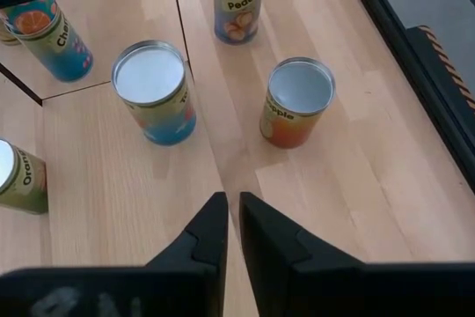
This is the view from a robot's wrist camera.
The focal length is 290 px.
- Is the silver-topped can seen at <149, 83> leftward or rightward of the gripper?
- left
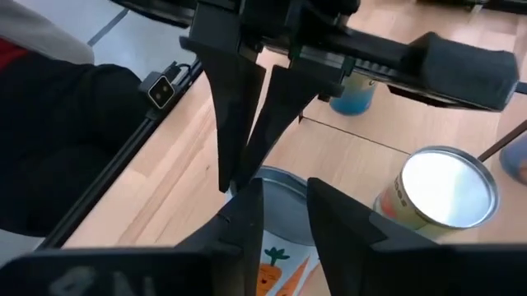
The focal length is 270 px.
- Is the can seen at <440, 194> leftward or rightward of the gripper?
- right
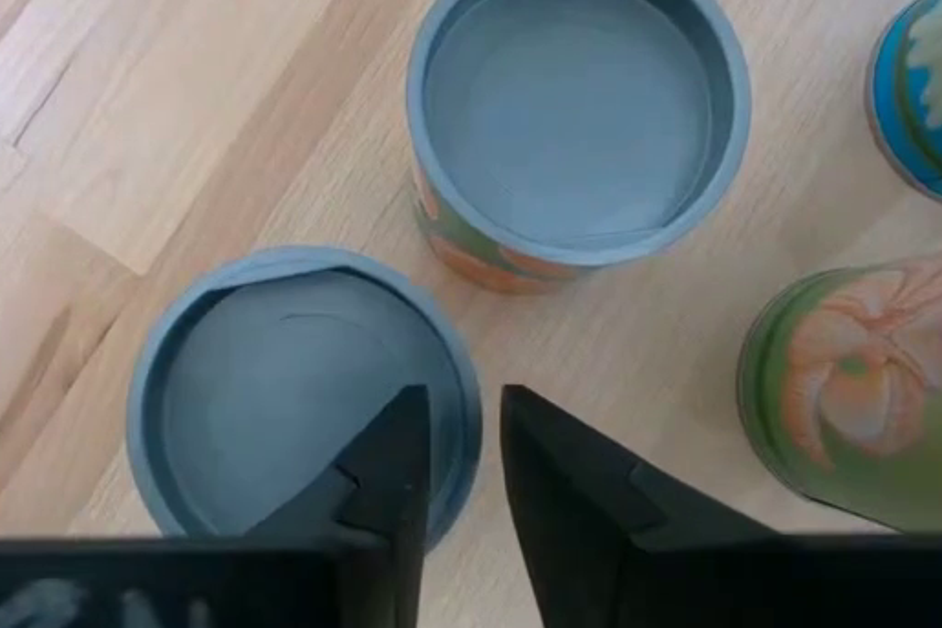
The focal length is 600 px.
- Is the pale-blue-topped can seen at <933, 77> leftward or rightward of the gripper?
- right
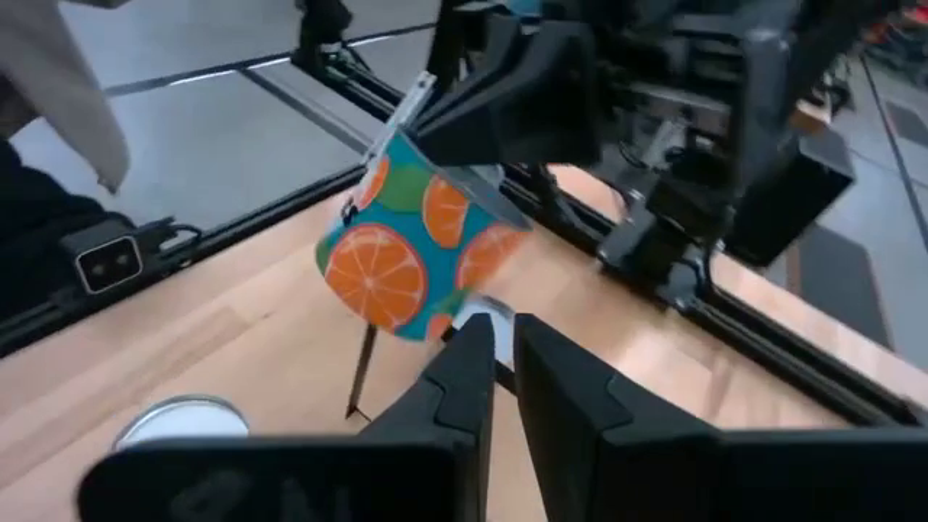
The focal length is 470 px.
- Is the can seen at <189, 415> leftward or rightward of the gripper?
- left
